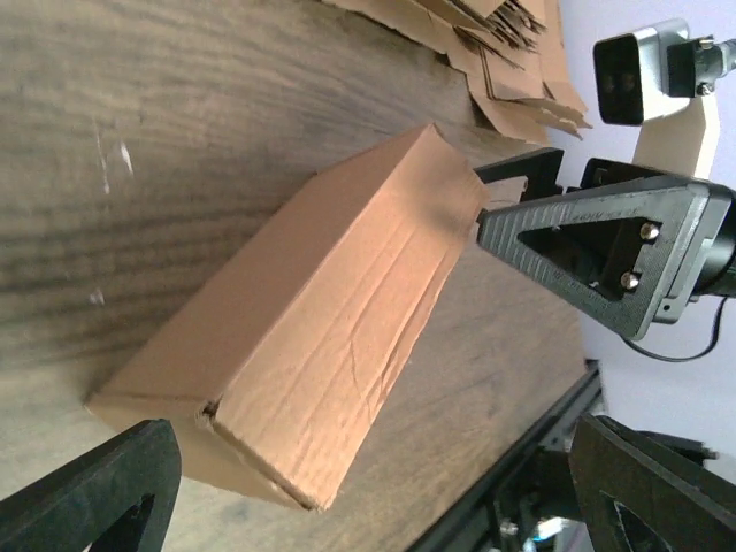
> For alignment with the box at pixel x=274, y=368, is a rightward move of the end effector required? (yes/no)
no
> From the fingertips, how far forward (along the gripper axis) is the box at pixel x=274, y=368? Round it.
4 cm
